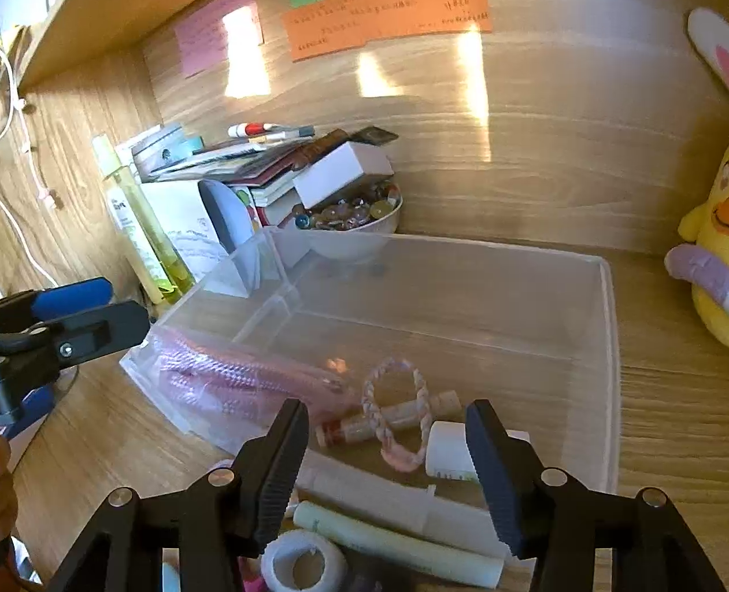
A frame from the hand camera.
Tell me the distance from the camera to the point at [581, 152]. [cm] Leave out the unit.
26.2

Find the depth of the point at [125, 553]. [cm] Leave out the unit.
4.5

Can you tell if the point at [352, 165] is more than 40 cm away from the camera?
No

Is it the point at [445, 139] or the point at [102, 295] that's farther from the camera?
point at [445, 139]

Tell me the distance between the point at [125, 80] and the point at [581, 152]. [cm] Leave out the unit.
57.9

